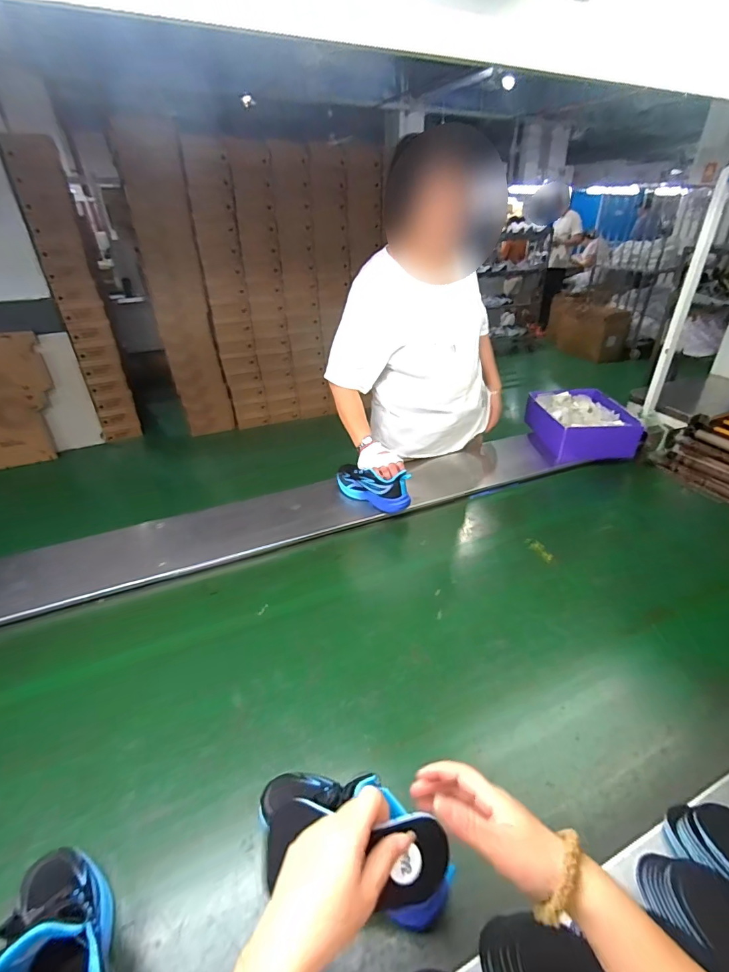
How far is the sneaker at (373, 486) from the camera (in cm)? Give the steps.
Edges: (338, 486), (409, 494)
Physical span parallel to the image plane ≈ 19.7 cm
Span in pixels = √((409 − 338)² + (494 − 486)²) = 71 px
Focal length ≈ 440 px
Distance = focal length × physical span ÷ span in pixels = 440 × 19.7 ÷ 71 = 122.1 cm
